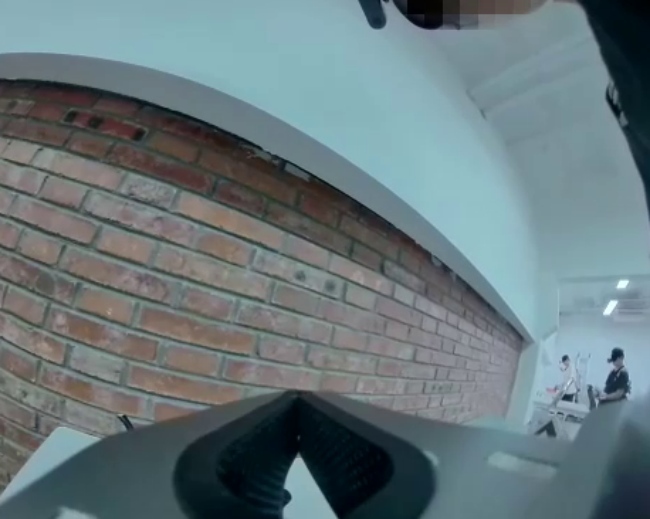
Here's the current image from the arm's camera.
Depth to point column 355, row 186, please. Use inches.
19 in

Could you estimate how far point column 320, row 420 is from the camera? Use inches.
3 in

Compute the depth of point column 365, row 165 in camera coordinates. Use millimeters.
437 mm

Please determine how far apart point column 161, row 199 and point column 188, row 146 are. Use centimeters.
13 cm

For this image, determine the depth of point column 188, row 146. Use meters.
0.38 m

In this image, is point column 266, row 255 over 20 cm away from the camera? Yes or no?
yes

